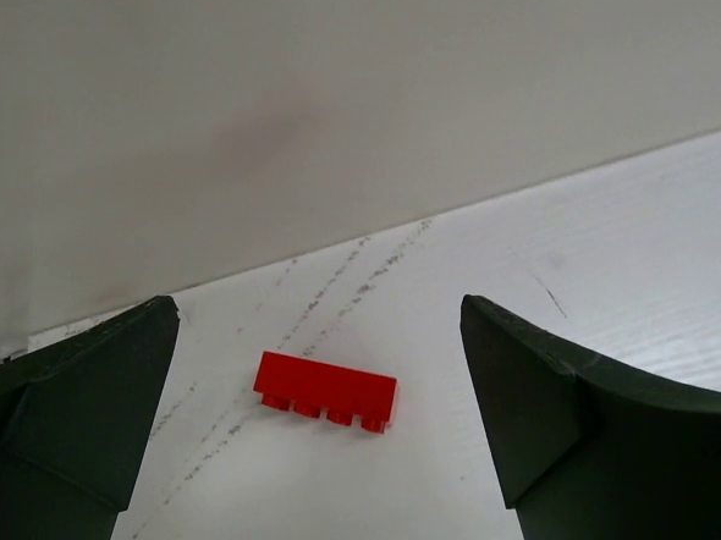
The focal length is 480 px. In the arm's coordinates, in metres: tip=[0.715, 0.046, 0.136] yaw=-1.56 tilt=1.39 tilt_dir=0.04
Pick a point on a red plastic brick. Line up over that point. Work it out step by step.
Red plastic brick: pixel (314, 386)
Spot straight below the gripper: (346, 369)
Error right in the image ≈ -0.015 m
Error up in the image ≈ -0.007 m
Image right, in the arm's axes = (cos(yaw), sin(yaw)) = (cos(-1.56), sin(-1.56)) = (0.011, -1.000)
Image up, in the arm's axes = (-sin(yaw), cos(yaw)) = (1.000, 0.011)
Move = error right × image right + error up × image up = -0.015 × (0.011, -1.000) + (-0.007) × (1.000, 0.011) = (-0.007, 0.015) m
Goal = tip + move = (0.715, 0.046) + (-0.007, 0.015) = (0.708, 0.061) m
Length of the move = √((-0.007)² + 0.015²) = 0.017 m
Lined up to begin with (within 0.02 m)? 0.017 < 0.02, so yes
